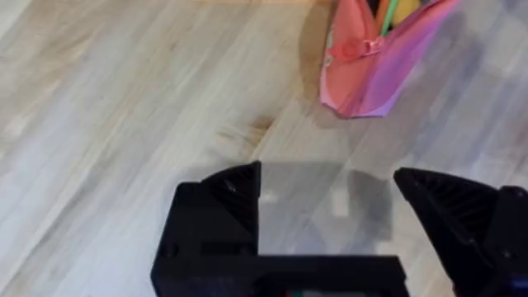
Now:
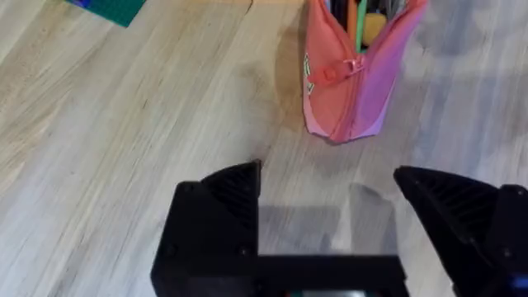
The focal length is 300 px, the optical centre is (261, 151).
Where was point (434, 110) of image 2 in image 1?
[446, 103]
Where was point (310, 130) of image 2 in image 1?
[321, 100]
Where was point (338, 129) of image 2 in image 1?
[347, 104]
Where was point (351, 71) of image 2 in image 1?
[368, 52]
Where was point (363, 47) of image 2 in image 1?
[389, 28]
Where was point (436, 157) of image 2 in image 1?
[436, 148]
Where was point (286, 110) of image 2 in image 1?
[304, 77]
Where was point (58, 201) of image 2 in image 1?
[86, 122]
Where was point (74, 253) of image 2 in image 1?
[96, 169]
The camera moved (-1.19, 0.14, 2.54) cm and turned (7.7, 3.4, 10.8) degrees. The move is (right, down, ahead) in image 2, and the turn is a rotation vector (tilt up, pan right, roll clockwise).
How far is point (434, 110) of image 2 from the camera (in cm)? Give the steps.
In image 1: (446, 103)
Lens distortion: small
With the camera's turn undone = (446, 103) rotated by (-7.7, -3.4, -10.8) degrees = (411, 114)
Shift in x = 411 − 434 = -23 px
Pixels from centre = 411 − 261 = 150 px
Depth = (focal length × move right − pixels from centre × move ahead) ÷ shift = (300 × (-1.19) − 150 × 2.54) ÷ (-23) = (-357 − 381) ÷ (-23) = -738 ÷ (-23) = 32.1 cm
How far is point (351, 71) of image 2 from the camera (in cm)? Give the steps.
In image 1: (368, 52)
Lens distortion: small
With the camera's turn undone = (368, 52) rotated by (-7.7, -3.4, -10.8) degrees = (329, 81)
Shift in x = 329 − 351 = -22 px
Pixels from centre = 329 − 261 = 68 px
Depth = (focal length × move right − pixels from centre × move ahead) ÷ shift = (300 × (-1.19) − 68 × 2.54) ÷ (-22) = (-357 − 172.72) ÷ (-22) = -529.72 ÷ (-22) = 24.1 cm
